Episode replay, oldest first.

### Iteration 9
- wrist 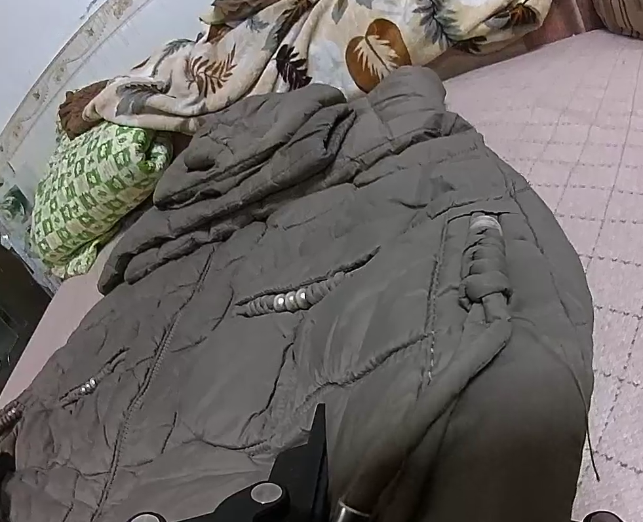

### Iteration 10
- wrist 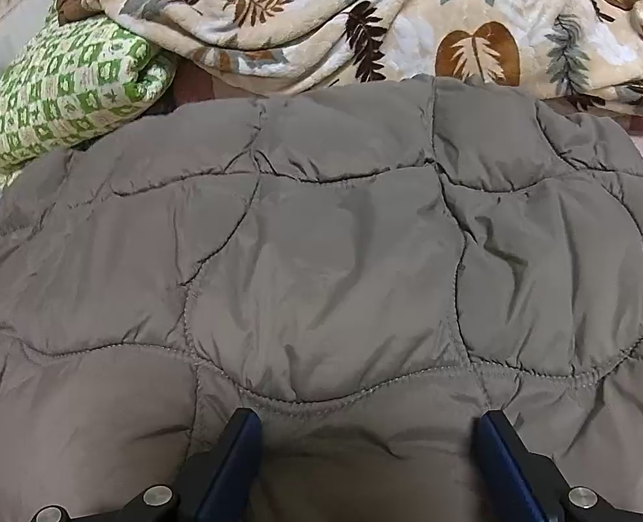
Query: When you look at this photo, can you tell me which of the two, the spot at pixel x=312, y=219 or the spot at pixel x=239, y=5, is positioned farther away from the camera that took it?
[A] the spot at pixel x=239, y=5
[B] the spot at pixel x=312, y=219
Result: A
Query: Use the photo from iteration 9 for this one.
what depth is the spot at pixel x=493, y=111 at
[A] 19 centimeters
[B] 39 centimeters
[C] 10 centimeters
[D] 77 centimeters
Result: B
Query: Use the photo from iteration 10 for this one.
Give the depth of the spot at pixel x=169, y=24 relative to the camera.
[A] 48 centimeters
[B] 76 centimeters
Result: A
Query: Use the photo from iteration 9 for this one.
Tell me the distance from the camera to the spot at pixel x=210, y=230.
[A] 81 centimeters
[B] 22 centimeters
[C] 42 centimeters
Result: C
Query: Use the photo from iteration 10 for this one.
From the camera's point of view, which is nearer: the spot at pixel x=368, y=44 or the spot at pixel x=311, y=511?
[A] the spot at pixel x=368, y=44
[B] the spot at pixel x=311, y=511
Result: B
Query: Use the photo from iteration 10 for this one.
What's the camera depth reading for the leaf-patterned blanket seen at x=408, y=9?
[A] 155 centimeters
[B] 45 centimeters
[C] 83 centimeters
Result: B
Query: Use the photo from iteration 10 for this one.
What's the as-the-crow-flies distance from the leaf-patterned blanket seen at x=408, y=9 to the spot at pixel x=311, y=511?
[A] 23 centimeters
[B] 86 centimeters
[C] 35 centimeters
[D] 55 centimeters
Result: D
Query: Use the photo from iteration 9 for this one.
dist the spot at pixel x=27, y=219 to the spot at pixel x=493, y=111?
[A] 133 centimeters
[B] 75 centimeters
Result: A
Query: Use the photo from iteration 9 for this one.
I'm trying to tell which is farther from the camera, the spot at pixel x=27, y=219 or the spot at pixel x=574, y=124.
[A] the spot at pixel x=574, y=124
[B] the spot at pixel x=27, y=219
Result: B
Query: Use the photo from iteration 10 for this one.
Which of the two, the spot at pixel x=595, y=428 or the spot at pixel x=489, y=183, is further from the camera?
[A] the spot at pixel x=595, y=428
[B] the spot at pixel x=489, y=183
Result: B
